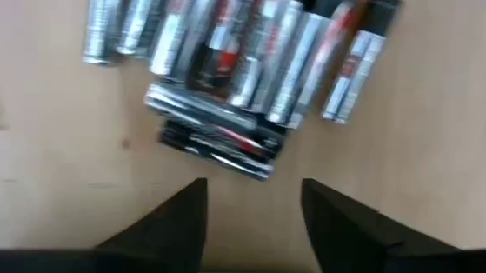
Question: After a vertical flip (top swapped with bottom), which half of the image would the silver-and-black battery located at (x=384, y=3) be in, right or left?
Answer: right

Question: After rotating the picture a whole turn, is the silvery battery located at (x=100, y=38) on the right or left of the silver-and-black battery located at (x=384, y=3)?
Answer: left

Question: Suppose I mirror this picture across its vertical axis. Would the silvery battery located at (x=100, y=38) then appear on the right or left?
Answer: right

